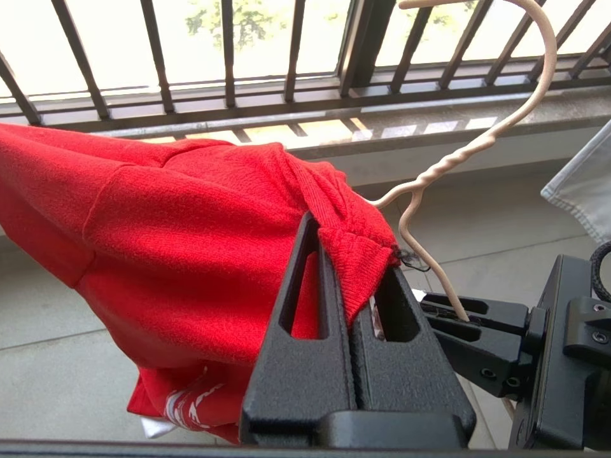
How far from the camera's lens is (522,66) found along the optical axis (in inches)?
41.94

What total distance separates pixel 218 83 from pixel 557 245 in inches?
40.63

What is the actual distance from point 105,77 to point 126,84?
0.150ft

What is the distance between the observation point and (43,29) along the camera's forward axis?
683 millimetres

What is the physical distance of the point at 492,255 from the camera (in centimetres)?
116.4

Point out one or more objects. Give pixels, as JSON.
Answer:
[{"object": "hanger", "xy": [451, 165]}, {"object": "garment", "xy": [160, 254]}]

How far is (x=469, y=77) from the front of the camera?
3.374 ft

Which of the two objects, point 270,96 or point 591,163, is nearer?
point 591,163

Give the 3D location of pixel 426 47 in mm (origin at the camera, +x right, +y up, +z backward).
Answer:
(276, 413, -946)

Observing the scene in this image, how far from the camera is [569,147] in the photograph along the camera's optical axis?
1.239m

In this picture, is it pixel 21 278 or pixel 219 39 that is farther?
pixel 21 278

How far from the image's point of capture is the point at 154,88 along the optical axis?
0.856m

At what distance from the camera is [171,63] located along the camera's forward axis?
0.809 m

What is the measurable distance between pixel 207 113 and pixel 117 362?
1.920ft

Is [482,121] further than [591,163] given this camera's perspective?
Yes

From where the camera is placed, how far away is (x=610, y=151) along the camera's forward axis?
65.1cm

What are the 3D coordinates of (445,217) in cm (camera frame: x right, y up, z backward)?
(40.8, 3.2, -121.3)

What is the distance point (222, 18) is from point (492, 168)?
0.896 m
